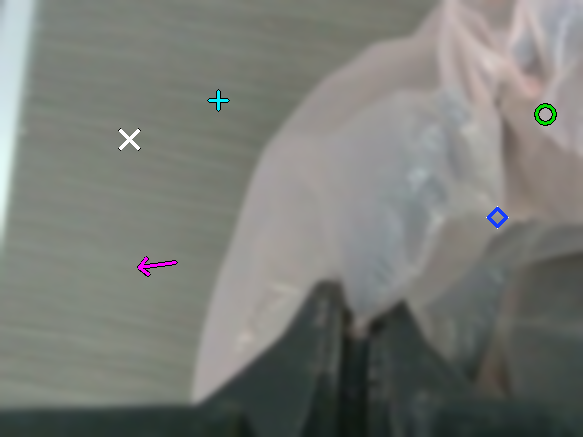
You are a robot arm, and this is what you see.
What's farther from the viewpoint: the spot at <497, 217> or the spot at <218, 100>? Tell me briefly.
The spot at <218, 100> lies farther out.

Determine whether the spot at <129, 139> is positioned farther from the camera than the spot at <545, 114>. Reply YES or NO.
YES.

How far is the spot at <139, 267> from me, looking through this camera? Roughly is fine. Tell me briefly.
0.42 metres.

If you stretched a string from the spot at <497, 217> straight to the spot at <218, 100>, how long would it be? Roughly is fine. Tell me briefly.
Somewhere around 0.31 metres.

